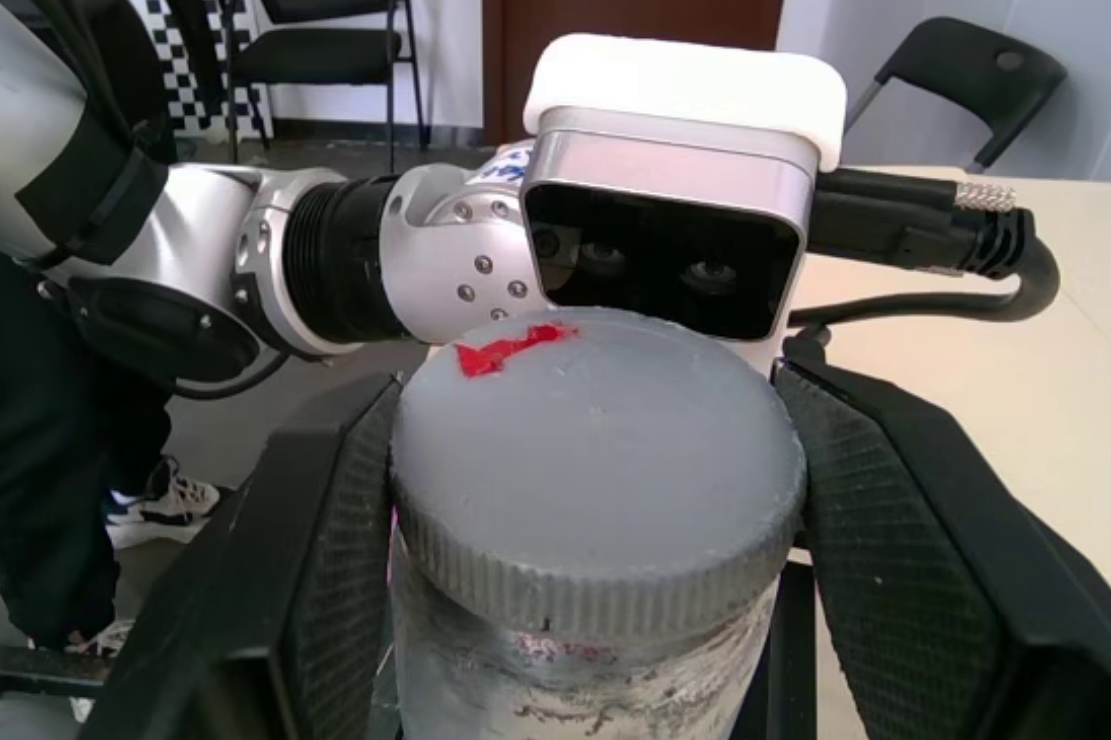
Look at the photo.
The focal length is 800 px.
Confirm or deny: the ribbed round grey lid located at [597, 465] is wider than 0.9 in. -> Yes.
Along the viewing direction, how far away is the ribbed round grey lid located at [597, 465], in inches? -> Around 3.4 in.
